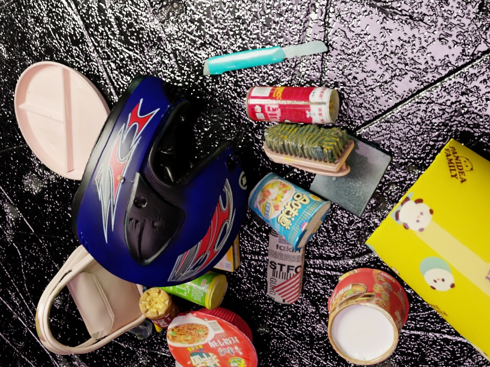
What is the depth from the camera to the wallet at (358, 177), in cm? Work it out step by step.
Opposite edges: (366, 143), (334, 203)
True span across the line of sight ≈ 10.6 cm
Apparent span = sqrt((366 - 334)^2 + (203 - 143)^2) = 68 px
Focal length ≈ 520 px
Depth = focal length * true span / apparent span = 520 * 10.6 / 68 = 81.1 cm
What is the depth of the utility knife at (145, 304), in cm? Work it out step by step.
Opposite edges: (145, 290), (161, 331)
True span across the line of sight ≈ 9.2 cm
Apparent span = sqrt((161 - 145)^2 + (331 - 290)^2) = 44 px
Depth = focal length * true span / apparent span = 520 * 9.2 / 44 = 108.7 cm
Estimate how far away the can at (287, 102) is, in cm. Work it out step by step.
Opposite edges: (245, 104), (339, 105)
True span across the line of sight ≈ 14.1 cm
Apparent span = sqrt((339 - 245)^2 + (105 - 104)^2) = 94 px
Depth = focal length * true span / apparent span = 520 * 14.1 / 94 = 78.0 cm
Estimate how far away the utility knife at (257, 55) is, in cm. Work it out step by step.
Opposite edges: (203, 68), (324, 43)
True span across the line of sight ≈ 18.9 cm
Apparent span = sqrt((324 - 203)^2 + (68 - 43)^2) = 124 px
Depth = focal length * true span / apparent span = 520 * 18.9 / 124 = 79.3 cm
